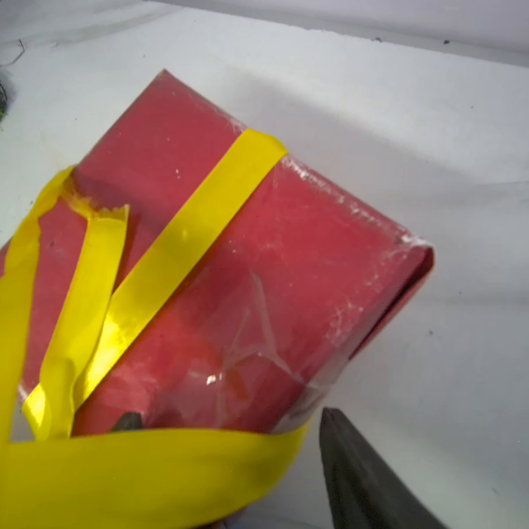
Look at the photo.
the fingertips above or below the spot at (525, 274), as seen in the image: Below
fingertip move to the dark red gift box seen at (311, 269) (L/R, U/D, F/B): Right by 2.5 centimeters, up by 4.4 centimeters and forward by 1.8 centimeters
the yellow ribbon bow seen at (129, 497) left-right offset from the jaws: Left by 2.5 centimeters
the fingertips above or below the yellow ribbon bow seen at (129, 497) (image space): Above
